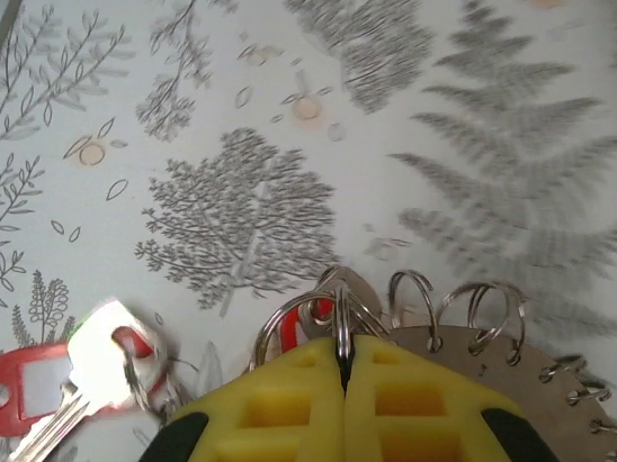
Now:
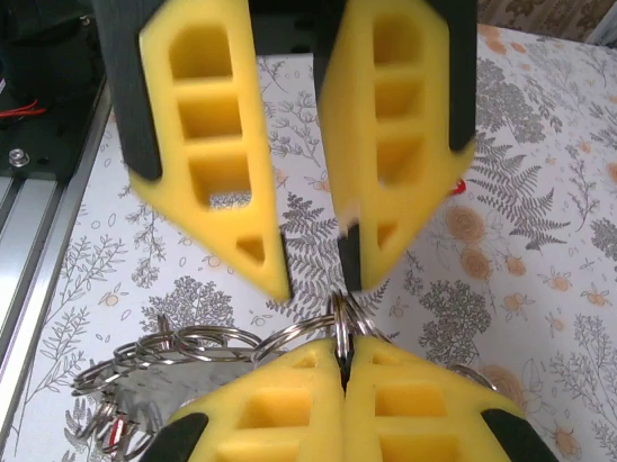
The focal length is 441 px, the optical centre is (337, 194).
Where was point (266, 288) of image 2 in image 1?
moved
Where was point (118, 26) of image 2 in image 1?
moved
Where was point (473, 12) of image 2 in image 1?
moved
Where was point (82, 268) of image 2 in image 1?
[40, 74]
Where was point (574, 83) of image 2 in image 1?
out of view
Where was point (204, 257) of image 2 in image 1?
[287, 97]
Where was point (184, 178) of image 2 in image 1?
out of view
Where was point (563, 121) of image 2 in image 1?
out of view
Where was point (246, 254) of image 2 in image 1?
moved
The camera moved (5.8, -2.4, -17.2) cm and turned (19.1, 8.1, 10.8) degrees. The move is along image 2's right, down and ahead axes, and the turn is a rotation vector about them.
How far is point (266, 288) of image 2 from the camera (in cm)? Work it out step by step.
Same point in image 1: it moved, so can't triangulate
Estimated depth: about 8.8 cm
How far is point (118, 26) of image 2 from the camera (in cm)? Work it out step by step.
Same point in image 1: it moved, so can't triangulate
Estimated depth: about 7.6 cm
